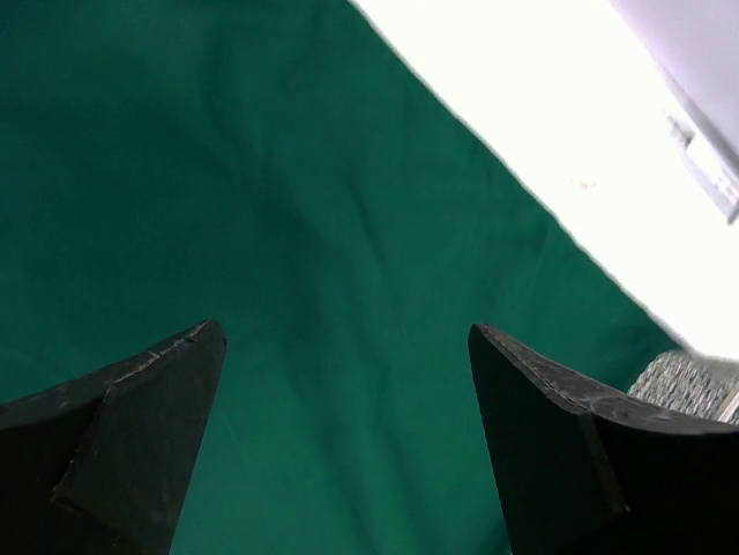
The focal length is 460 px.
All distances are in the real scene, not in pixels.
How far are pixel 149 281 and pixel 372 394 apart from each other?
13.4 cm

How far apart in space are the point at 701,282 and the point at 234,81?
342 mm

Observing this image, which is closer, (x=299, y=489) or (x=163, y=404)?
(x=163, y=404)

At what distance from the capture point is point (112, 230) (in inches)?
8.47

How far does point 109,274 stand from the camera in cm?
21.7

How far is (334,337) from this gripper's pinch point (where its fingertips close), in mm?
101

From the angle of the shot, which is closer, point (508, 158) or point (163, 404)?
point (163, 404)

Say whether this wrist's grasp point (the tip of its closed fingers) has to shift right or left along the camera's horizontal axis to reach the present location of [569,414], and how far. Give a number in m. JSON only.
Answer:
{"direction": "right", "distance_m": 0.042}

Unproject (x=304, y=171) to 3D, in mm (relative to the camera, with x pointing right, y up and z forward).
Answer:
(-29, 57, 234)

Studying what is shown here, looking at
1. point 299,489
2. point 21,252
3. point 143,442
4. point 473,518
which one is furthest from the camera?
point 473,518

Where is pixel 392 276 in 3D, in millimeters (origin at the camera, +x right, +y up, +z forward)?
(17, 3, 254)

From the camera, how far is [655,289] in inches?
12.35

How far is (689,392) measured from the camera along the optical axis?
0.319 m

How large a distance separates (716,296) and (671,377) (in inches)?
3.03

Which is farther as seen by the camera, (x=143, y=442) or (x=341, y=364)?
(x=341, y=364)

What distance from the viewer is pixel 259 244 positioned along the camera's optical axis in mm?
233

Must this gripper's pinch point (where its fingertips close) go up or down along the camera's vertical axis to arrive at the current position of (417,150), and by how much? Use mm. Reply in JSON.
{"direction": "up", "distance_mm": 88}

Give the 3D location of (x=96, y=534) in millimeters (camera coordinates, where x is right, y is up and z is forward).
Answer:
(-48, -46, 82)

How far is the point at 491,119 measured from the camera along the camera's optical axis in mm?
263

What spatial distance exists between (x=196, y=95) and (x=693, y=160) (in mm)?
329

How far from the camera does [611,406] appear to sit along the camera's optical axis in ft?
0.258

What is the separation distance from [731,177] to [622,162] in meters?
0.103

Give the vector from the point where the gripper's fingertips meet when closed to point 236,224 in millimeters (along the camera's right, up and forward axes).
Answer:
(-58, 46, 80)

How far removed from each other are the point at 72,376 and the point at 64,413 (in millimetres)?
173

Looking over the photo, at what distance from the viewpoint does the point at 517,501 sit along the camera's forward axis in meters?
0.105

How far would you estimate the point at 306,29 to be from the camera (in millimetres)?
225

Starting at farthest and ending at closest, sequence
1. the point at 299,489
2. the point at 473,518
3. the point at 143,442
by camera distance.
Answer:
the point at 473,518, the point at 299,489, the point at 143,442
